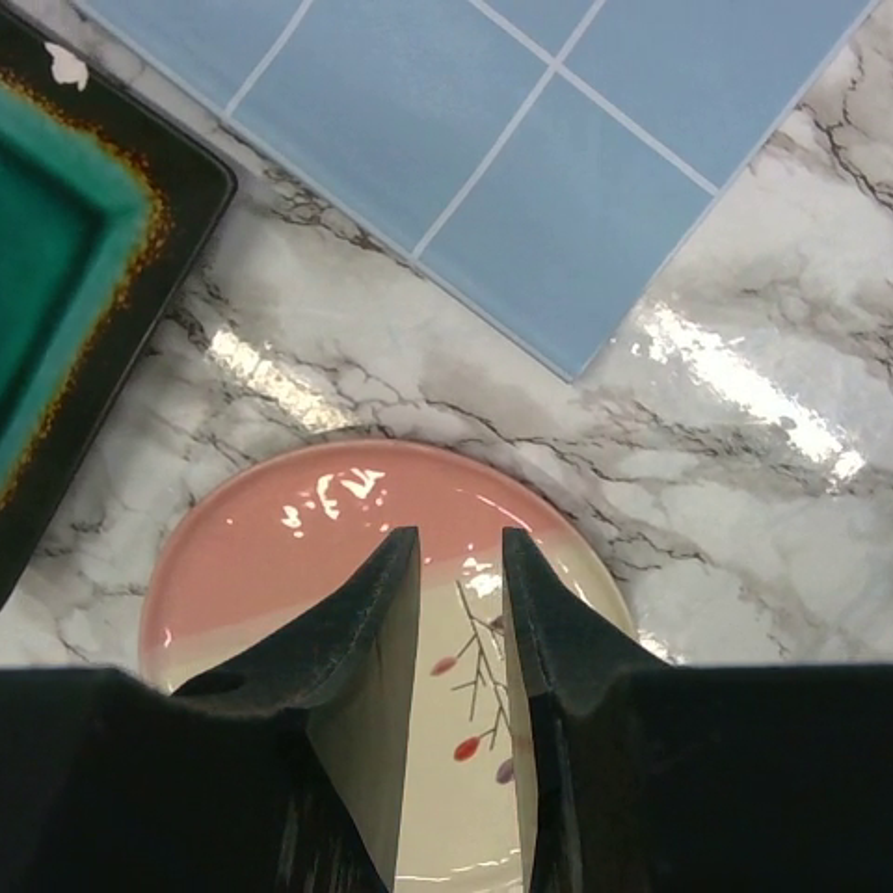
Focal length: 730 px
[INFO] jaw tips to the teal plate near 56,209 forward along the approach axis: 15.8 centimeters.
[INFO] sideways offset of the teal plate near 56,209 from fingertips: Left 15.1 centimeters.
